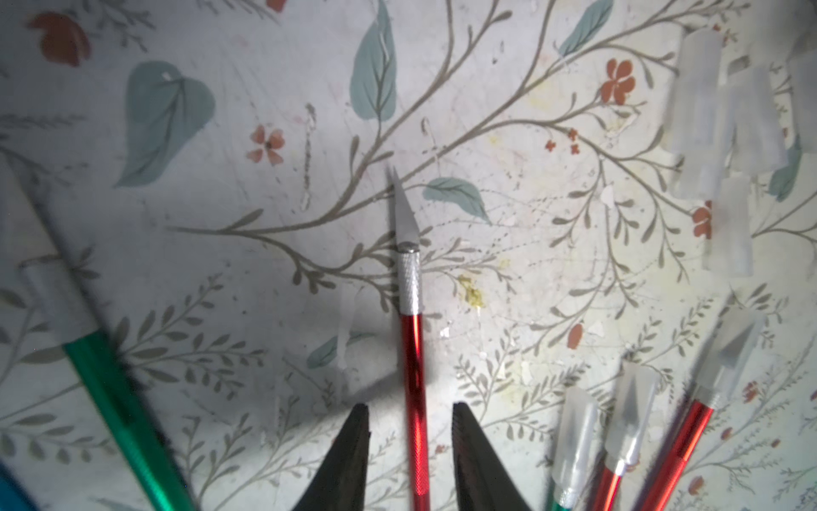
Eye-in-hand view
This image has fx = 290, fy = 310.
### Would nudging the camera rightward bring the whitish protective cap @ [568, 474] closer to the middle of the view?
yes

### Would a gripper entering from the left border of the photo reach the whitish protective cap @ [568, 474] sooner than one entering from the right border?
no

